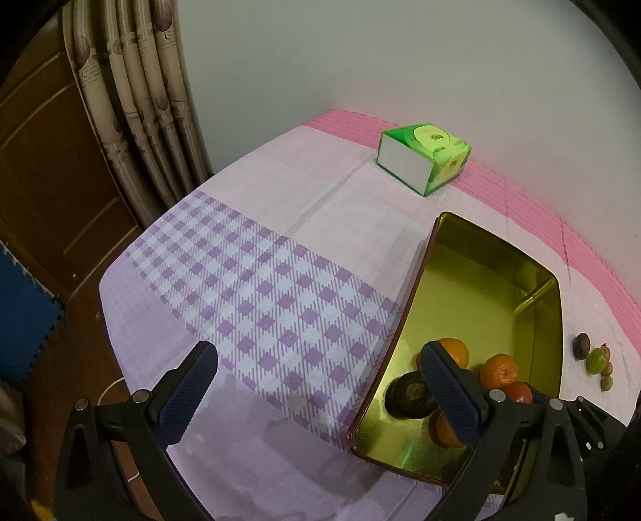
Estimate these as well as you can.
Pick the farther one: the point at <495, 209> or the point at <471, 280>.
Looks like the point at <495, 209>.

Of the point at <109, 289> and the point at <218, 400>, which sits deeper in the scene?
The point at <109, 289>, I'd say.

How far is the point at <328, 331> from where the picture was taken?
Maybe 20.4 cm.

